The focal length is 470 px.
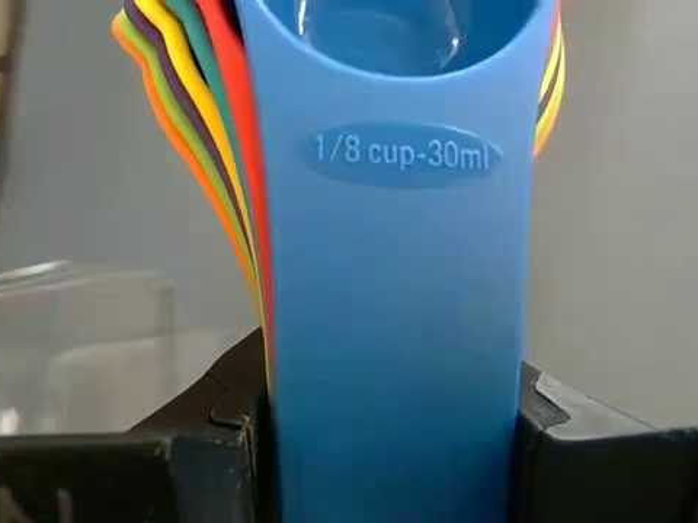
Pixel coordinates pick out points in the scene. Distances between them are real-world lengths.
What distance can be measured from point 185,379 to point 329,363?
278 mm

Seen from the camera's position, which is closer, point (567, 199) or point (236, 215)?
point (236, 215)

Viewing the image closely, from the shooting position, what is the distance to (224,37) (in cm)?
6.4

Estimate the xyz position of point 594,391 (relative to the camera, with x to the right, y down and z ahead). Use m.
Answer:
(0.140, 0.075, 0.277)

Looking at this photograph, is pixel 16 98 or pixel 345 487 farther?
pixel 16 98

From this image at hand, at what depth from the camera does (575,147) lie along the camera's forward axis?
31.9 cm

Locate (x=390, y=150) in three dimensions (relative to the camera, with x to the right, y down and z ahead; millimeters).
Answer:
(5, -15, 63)

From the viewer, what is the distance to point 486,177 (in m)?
0.066

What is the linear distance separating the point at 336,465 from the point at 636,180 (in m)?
0.311

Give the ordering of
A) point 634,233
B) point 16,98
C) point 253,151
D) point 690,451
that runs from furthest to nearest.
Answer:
point 16,98 > point 634,233 > point 253,151 > point 690,451

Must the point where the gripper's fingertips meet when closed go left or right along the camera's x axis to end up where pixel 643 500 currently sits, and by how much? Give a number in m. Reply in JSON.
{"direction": "right", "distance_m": 0.021}

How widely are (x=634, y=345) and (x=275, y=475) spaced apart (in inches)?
10.77

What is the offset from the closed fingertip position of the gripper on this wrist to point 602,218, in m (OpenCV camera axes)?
(0.154, -0.045, 0.193)

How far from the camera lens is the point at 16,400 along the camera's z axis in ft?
1.097

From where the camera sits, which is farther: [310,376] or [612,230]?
[612,230]

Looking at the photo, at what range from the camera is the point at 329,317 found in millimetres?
66

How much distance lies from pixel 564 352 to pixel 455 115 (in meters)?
0.258

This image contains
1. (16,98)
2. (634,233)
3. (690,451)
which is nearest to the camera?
(690,451)

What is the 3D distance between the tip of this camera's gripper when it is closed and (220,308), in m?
0.239

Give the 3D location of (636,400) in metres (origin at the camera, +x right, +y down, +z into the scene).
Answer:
(0.161, 0.078, 0.272)

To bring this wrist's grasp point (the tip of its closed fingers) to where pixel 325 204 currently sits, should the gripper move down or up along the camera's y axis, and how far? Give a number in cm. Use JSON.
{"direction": "up", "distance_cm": 2.6}

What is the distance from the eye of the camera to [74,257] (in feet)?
1.180

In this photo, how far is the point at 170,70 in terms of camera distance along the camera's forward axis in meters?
0.076

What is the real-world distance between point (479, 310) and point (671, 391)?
267 millimetres

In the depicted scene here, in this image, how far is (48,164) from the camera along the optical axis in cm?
39.0

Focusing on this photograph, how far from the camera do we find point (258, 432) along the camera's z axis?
0.216 feet
